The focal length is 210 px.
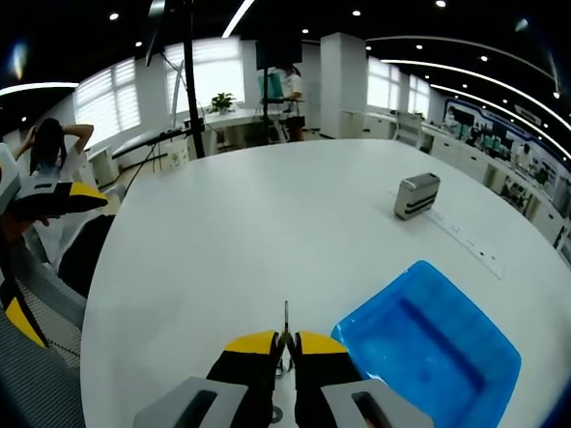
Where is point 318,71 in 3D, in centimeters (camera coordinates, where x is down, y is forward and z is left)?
(-330.1, 384.1, -74.7)

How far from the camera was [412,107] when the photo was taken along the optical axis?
16.641 ft

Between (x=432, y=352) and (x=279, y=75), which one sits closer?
(x=432, y=352)

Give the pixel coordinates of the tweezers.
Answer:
(285, 322)

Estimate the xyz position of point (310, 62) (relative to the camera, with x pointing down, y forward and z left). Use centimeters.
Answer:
(-347.7, 368.3, -56.4)

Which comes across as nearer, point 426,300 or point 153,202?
point 426,300

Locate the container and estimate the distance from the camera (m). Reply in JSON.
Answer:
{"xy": [427, 352], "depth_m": 0.120}

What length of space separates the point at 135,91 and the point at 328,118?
13.135 feet

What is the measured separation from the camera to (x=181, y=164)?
51.9cm

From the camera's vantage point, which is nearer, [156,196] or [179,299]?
[179,299]

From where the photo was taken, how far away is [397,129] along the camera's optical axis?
236.2cm

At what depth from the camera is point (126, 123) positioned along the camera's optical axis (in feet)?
9.31

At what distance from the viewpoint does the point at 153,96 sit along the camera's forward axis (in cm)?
285.3

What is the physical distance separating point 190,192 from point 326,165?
0.33 m

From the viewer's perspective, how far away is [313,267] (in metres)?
0.22

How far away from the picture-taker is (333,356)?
2.78 inches

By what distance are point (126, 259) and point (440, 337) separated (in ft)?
1.32

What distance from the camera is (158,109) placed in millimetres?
3045

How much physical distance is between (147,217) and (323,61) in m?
4.40
